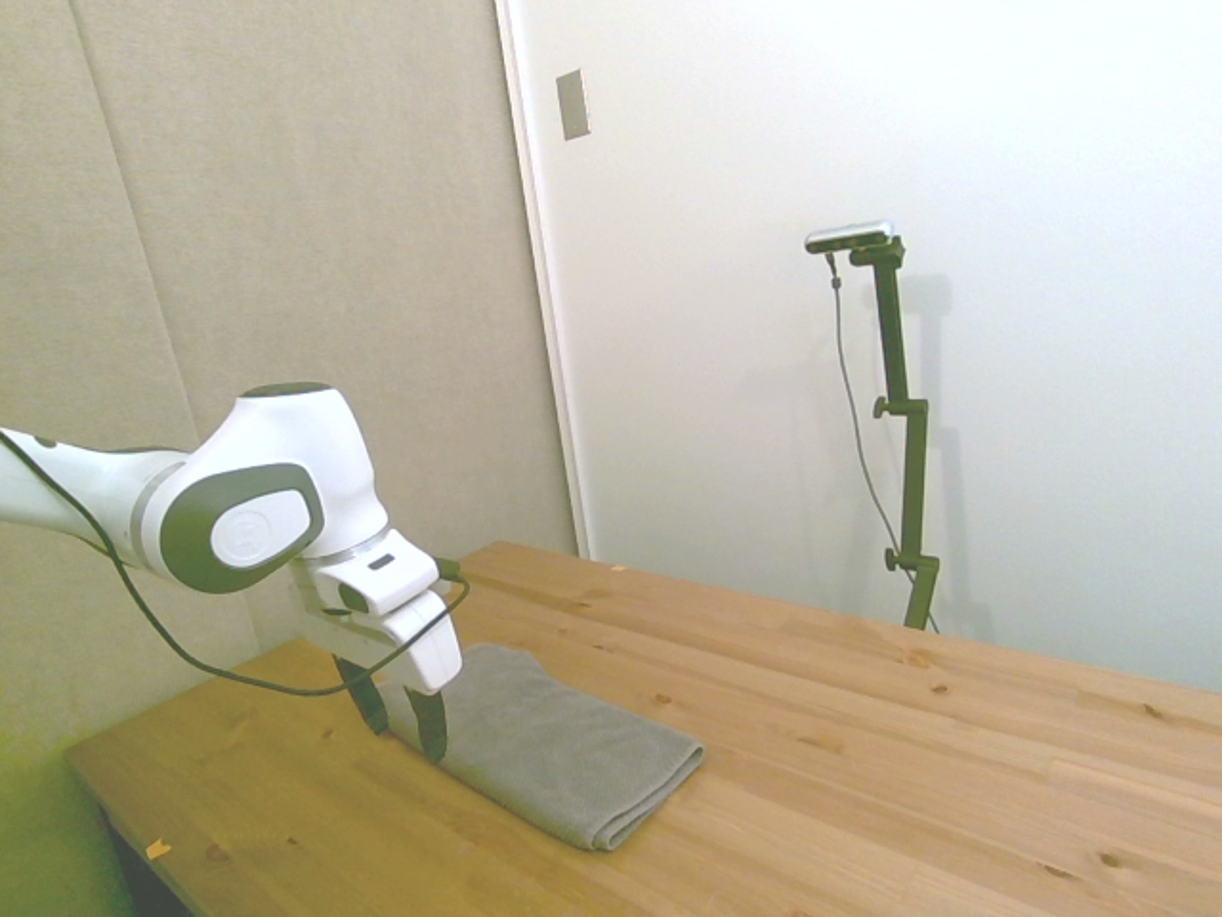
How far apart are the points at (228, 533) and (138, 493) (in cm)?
8.7
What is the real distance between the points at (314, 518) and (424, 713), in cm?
20.5
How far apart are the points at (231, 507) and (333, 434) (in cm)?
9.8
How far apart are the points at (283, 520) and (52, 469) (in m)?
0.16
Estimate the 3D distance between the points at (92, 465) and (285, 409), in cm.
14.6
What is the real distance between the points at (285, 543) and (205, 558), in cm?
5.2
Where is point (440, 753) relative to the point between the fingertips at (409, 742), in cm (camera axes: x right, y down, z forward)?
3.6, -0.2, -3.2
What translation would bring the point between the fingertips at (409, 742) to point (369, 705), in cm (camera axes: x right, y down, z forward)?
-4.1, -3.1, 1.1
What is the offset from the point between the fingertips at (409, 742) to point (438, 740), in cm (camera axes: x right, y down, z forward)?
3.6, -1.6, -3.8
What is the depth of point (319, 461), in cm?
57.6
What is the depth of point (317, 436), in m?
0.57
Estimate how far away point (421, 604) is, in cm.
60.2
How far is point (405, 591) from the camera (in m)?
0.59
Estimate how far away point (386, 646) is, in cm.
62.2
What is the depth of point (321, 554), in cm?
60.1
